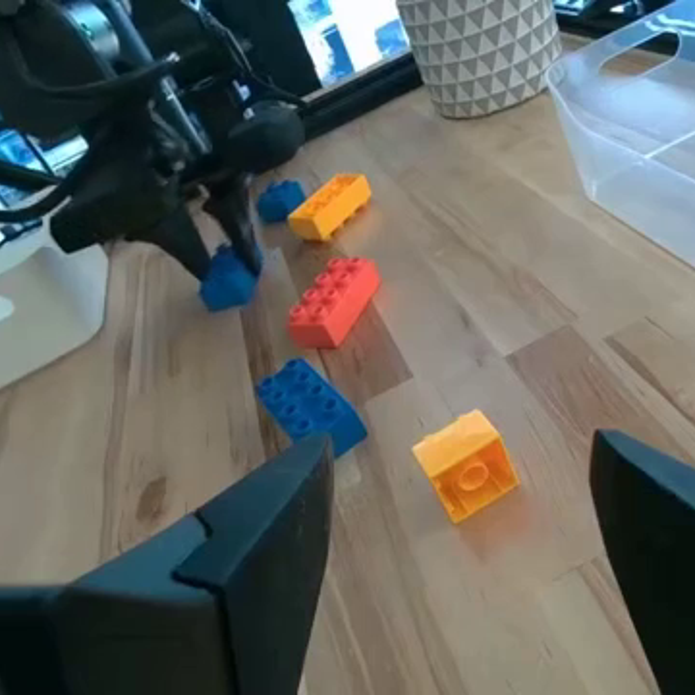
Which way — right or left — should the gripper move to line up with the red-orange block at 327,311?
left
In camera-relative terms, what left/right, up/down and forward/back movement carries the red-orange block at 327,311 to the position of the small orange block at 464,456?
2.7 in right / 2.5 in down / 5.2 in back
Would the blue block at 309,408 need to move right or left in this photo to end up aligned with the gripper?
right
